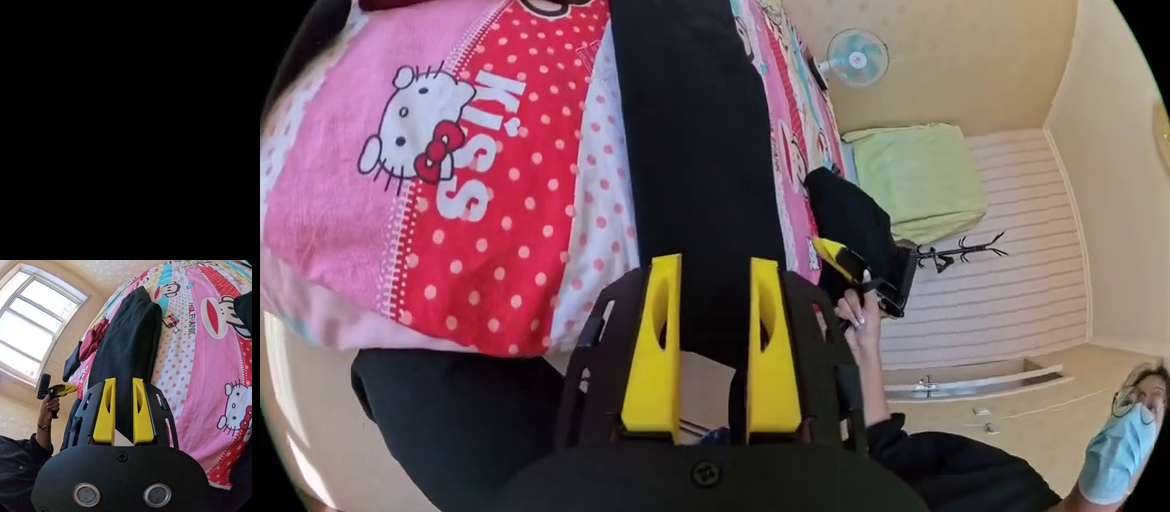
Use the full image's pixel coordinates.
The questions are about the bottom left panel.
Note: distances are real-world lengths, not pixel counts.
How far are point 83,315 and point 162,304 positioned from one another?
5.292 ft

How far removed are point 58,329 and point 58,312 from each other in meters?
0.370

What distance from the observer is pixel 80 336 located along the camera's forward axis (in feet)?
4.629

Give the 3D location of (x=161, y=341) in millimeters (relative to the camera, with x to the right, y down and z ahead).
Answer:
(111, -137, 273)

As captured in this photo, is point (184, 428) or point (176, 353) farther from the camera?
point (176, 353)

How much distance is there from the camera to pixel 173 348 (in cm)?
23.6

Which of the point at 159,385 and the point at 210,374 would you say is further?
the point at 159,385

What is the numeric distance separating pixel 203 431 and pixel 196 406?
0.048 m

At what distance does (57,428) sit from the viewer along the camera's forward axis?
142.0 cm

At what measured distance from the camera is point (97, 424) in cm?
6.9

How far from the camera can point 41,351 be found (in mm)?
1226

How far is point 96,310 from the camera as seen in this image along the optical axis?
1415 millimetres

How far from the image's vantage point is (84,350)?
2.045 feet

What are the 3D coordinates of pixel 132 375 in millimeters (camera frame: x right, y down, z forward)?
(18, -29, 267)

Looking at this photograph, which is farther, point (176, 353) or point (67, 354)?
point (67, 354)

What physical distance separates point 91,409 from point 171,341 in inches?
11.00

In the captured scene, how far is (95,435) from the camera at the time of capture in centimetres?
6.2
